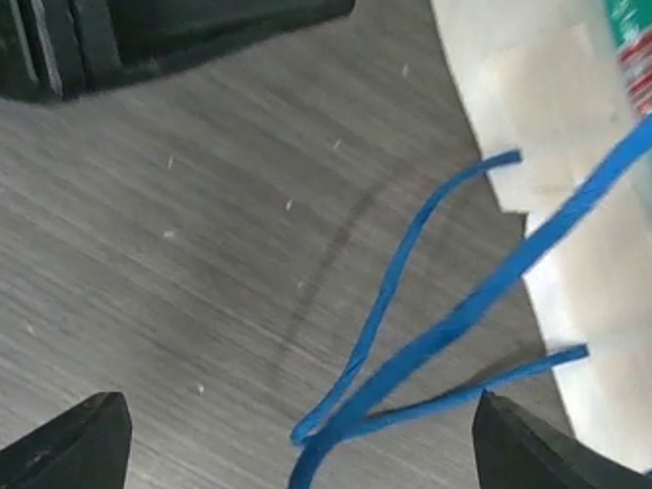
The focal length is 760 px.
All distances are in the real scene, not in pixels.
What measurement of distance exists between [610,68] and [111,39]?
0.222 m

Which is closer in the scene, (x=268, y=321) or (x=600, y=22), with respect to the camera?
(x=268, y=321)

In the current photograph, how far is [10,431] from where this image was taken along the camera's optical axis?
25.1cm

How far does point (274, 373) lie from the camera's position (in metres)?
0.264

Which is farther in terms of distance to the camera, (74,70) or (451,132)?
(451,132)

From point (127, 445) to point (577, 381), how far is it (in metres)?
0.184

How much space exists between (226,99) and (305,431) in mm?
118

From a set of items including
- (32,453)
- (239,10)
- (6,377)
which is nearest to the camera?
(32,453)

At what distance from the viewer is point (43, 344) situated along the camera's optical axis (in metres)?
0.255

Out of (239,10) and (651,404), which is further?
(651,404)

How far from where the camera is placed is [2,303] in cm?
25.4

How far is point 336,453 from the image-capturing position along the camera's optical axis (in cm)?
26.4

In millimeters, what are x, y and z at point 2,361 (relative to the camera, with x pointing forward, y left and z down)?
(252, 109, 40)

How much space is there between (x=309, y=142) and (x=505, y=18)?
83 mm

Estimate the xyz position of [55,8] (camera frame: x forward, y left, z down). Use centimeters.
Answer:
(10.4, 3.6, -3.1)

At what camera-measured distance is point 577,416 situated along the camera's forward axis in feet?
0.901

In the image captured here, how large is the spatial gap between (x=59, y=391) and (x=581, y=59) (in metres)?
0.218

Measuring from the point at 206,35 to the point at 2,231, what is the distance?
151 millimetres

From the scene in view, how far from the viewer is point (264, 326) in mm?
265

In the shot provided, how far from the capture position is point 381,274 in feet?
0.890

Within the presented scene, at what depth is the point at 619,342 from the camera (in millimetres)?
277

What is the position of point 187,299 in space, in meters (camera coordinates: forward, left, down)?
(0.262, 0.048, 0.019)

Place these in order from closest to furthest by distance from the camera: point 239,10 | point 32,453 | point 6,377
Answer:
point 32,453, point 239,10, point 6,377
